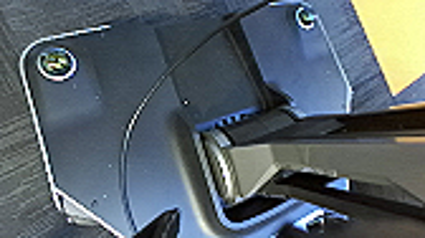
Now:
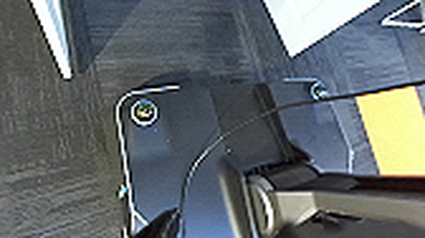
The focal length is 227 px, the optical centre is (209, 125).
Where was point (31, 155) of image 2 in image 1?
out of view
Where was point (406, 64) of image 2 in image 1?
out of view
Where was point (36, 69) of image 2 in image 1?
out of view
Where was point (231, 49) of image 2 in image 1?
out of view
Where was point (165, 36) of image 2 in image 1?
out of view
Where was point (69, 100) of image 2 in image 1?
out of view
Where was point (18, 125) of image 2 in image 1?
out of view
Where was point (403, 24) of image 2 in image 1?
out of view
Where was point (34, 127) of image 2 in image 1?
out of view
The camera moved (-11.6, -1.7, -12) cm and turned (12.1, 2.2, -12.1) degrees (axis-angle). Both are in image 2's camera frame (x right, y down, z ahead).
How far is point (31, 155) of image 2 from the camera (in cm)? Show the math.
In image 1: out of view, so can't triangulate
Depth by eye ≈ 62.1 cm
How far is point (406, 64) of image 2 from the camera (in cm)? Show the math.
In image 1: out of view, so can't triangulate
Depth by eye ≈ 154.8 cm
